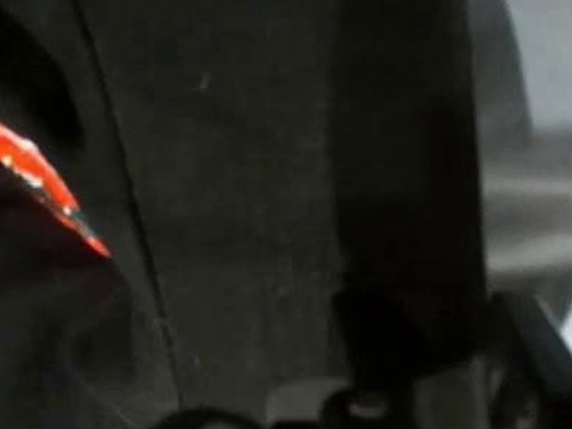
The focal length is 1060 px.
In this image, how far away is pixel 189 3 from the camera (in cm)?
18.3

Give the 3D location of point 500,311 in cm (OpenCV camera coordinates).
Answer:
(3.3, 1.5, 16.6)

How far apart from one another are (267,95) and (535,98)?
5.6 centimetres

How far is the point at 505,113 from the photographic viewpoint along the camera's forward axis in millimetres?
208

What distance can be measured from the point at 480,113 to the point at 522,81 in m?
0.012

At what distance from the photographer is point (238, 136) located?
7.07 inches

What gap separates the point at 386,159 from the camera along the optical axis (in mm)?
176

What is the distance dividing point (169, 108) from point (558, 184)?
0.081 metres

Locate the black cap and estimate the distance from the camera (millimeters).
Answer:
(189, 102), 182 millimeters

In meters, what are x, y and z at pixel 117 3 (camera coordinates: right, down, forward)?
(-0.030, -0.037, 0.187)

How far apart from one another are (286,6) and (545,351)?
7.2 cm

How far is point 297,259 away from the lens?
0.178 metres

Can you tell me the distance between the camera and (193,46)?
183mm

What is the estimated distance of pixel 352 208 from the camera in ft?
0.577

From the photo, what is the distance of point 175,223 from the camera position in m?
0.184
